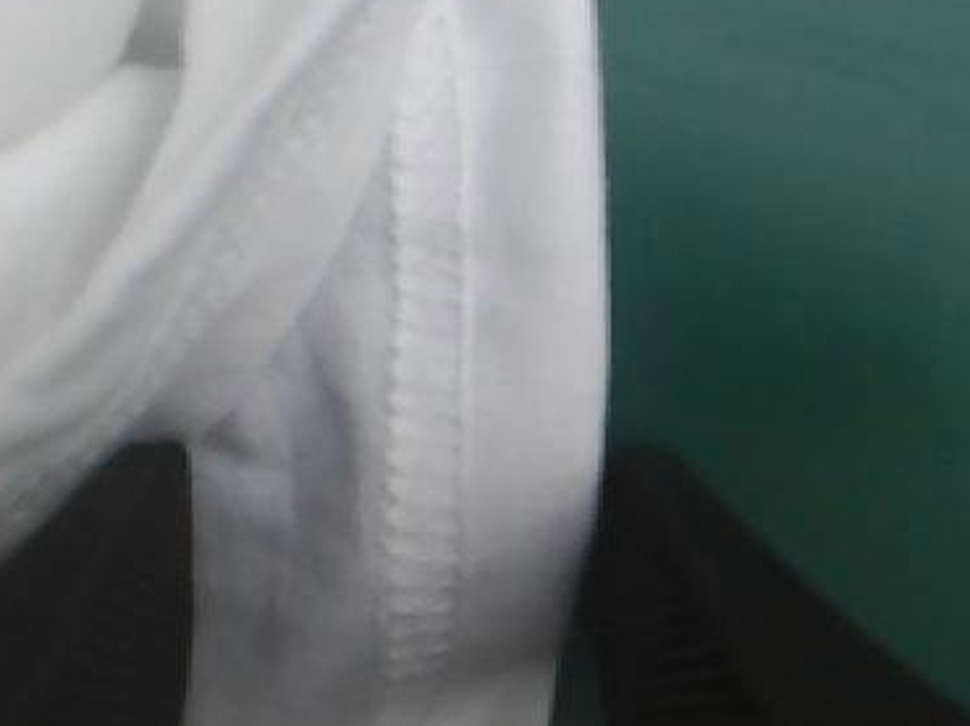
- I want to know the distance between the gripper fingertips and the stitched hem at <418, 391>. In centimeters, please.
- 2.1cm
